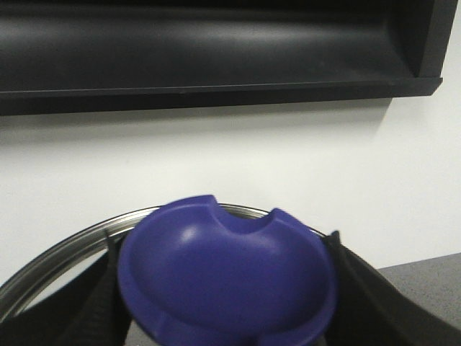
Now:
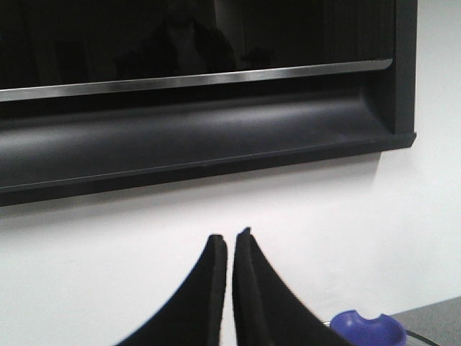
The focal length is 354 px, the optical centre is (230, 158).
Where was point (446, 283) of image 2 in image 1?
[431, 244]
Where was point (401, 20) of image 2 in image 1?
out of view
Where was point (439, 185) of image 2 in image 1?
[447, 141]
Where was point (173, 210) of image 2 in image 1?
[143, 143]
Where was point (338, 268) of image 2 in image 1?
[322, 221]
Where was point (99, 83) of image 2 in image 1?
out of view
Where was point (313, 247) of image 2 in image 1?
[300, 198]
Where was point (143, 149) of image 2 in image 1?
[104, 63]
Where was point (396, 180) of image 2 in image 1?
[403, 132]
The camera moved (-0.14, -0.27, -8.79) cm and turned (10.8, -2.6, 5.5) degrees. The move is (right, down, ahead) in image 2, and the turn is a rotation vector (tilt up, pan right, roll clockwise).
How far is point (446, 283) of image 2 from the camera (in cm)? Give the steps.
Same point in image 1: (431, 244)
Lens distortion: small
With the camera's turn undone = (431, 244) rotated by (-10.8, 2.6, -5.5) degrees = (478, 300)
Parallax in x = 478 - 446 = 32 px
Pixels from centre = 478 - 230 = 248 px
Depth = (focal length · move right - pixels from centre · move ahead) / parallax = (354 · (-0.14) - 248 · (-8.79)) / 32 = (-49.56 - (-2179.92)) / 32 = 2130.36 / 32 = 66.6 cm
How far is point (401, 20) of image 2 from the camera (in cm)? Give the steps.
Same point in image 1: out of view, so can't triangulate
Depth ≈ 49.5 cm
